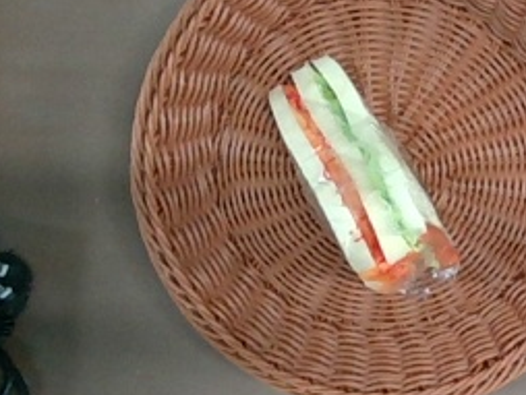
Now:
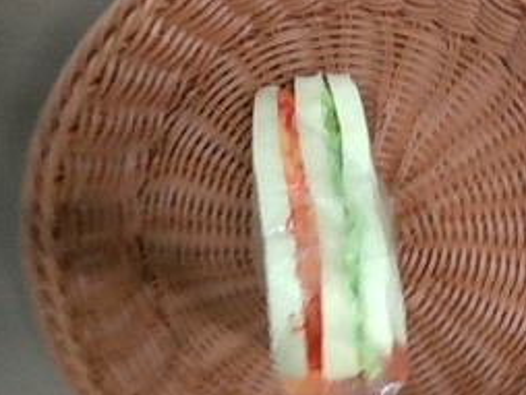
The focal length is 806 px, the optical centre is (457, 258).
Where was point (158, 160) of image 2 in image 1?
[220, 173]
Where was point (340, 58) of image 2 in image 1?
[317, 46]
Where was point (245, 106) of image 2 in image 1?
[265, 108]
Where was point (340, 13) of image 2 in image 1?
[304, 13]
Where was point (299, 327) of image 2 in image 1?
[359, 238]
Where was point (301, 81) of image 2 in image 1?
[296, 74]
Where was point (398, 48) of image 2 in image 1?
[355, 21]
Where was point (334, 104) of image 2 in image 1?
[325, 80]
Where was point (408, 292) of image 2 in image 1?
[435, 196]
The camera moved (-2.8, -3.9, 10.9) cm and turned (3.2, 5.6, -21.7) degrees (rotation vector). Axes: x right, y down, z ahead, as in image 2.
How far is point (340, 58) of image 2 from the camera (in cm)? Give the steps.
Same point in image 1: (317, 46)
Lens distortion: small
Without the rotation = (317, 46) rotated by (-3.2, -5.6, 21.7) degrees = (320, 38)
Shift in x = 320 - 340 = -20 px
Pixels from centre = 320 - 457 = -137 px
Depth = (focal length × move right - pixels from centre × move ahead) / shift = (806 × (-2.8) - (-137) × 10.9) / (-20) = (-2256.8 - (-1493.3)) / (-20) = -763.5 / (-20) = 38.2 cm
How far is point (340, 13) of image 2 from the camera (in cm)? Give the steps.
Same point in image 1: (304, 13)
Lens distortion: small
Without the rotation = (304, 13) rotated by (-3.2, -5.6, 21.7) degrees = (320, 3)
Shift in x = 320 - 340 = -20 px
Pixels from centre = 320 - 457 = -137 px
Depth = (focal length × move right - pixels from centre × move ahead) / shift = (806 × (-2.8) - (-137) × 10.9) / (-20) = (-2256.8 - (-1493.3)) / (-20) = -763.5 / (-20) = 38.2 cm
